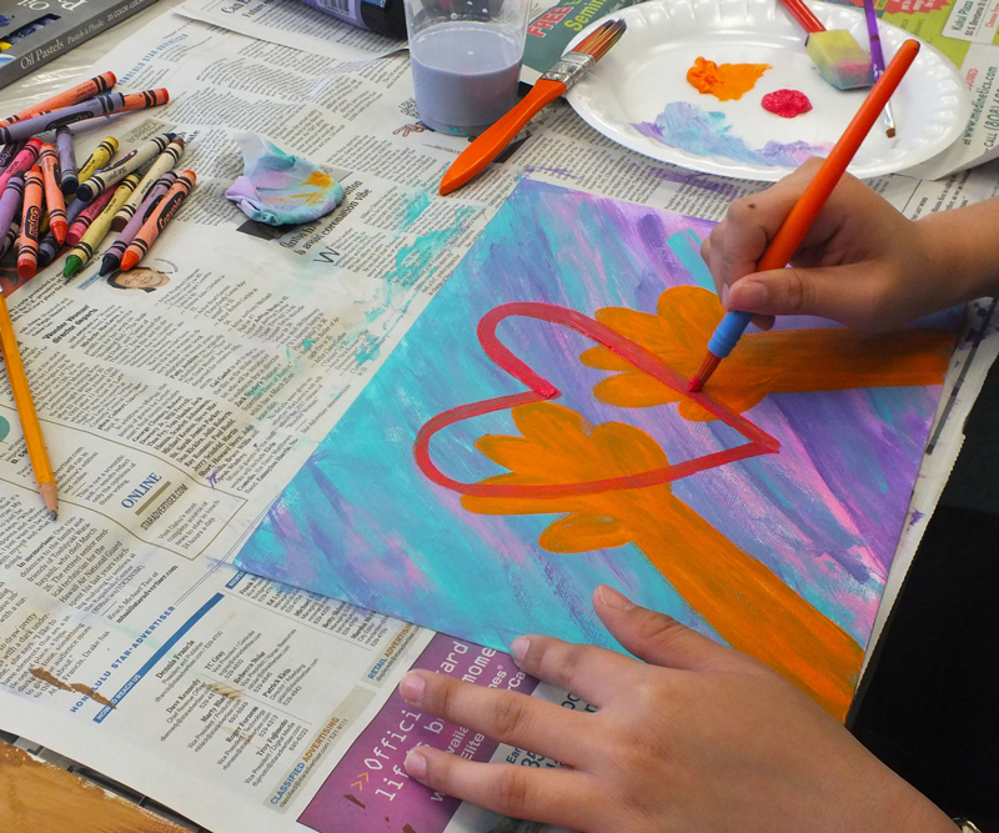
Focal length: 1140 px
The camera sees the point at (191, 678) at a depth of 47 cm.
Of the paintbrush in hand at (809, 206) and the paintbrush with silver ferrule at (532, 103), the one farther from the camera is the paintbrush with silver ferrule.
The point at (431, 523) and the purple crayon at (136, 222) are 28 cm apart.
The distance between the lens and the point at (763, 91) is 73 cm.
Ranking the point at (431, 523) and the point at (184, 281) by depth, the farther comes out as the point at (184, 281).
